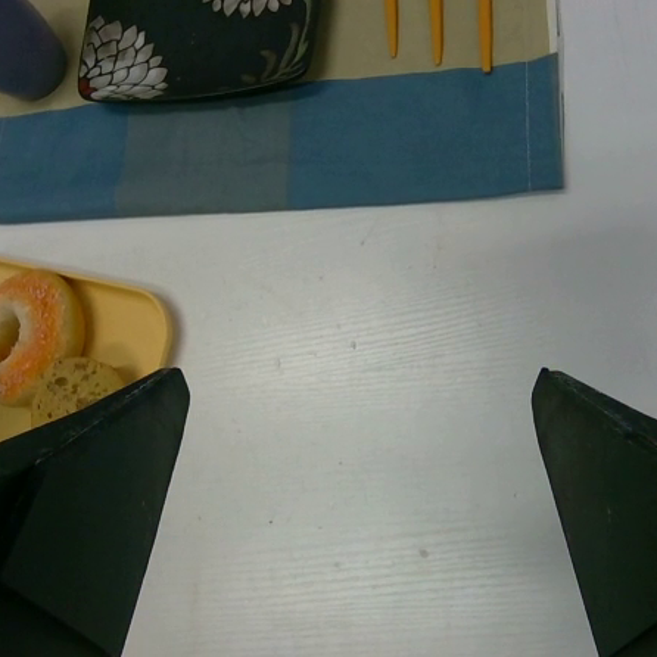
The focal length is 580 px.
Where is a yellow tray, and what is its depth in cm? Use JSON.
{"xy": [130, 329], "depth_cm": 41.5}
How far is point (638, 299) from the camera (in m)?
0.333
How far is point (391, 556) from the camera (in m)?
0.344
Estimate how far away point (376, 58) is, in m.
0.402
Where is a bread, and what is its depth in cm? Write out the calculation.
Pixel: (74, 383)
Edge pixels: (32, 403), (108, 365)
Size in pixels = sqrt((108 - 32)**2 + (403 - 365)**2) = 85 px
Actual size ~ 5.2 cm
Depth = focal length * actual size / size in pixels = 580 * 5.2 / 85 = 35.5 cm
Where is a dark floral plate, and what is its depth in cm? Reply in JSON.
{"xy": [186, 24], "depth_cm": 44.3}
